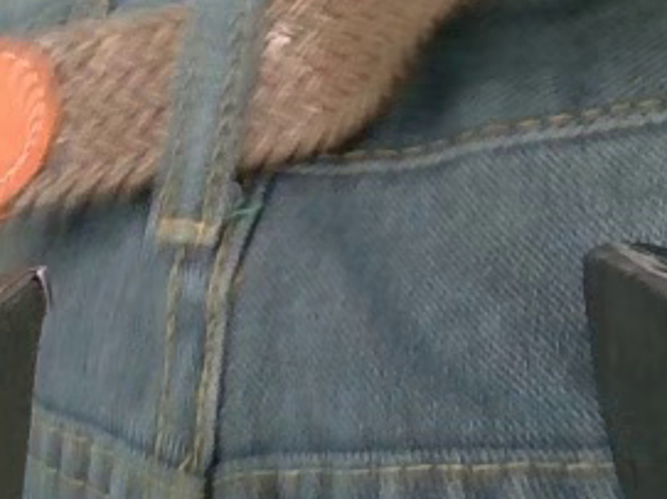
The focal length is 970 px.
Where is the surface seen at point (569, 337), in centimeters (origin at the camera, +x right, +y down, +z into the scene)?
(2.7, 1.0, 11.3)

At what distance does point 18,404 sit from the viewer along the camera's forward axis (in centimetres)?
9.2

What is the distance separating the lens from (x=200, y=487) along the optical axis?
142mm

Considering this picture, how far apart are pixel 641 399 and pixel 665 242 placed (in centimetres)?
2.5

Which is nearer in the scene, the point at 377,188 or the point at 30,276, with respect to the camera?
the point at 30,276

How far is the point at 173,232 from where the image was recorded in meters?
0.15

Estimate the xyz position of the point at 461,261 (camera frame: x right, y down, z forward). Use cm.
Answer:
(1.6, 0.1, 12.4)

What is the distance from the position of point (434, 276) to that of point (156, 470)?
5.5cm

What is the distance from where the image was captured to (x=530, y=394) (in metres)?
0.11

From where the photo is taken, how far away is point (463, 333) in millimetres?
121

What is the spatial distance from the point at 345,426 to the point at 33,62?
8.4cm

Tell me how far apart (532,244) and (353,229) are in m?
0.03

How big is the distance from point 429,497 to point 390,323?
2.3 cm

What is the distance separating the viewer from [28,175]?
6.24 inches

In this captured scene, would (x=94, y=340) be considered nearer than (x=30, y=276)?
No

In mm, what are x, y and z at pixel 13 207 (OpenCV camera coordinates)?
(-54, -7, 160)

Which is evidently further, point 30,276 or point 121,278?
point 121,278

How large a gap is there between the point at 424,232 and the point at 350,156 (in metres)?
0.02

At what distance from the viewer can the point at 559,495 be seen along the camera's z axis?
10.8cm

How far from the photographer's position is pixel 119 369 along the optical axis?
6.17 inches

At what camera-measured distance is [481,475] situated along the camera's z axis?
11.5 cm
